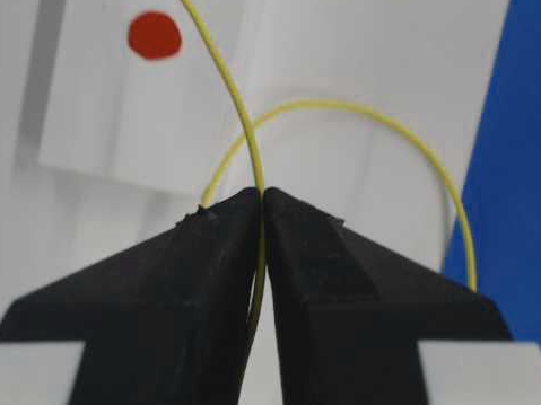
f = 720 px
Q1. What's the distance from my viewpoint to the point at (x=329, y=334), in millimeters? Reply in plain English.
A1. Estimated at 73 millimeters.

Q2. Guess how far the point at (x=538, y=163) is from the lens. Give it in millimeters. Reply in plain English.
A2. I'd estimate 264 millimeters.

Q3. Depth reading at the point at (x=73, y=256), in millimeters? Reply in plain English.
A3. It's roughly 252 millimeters from the lens.

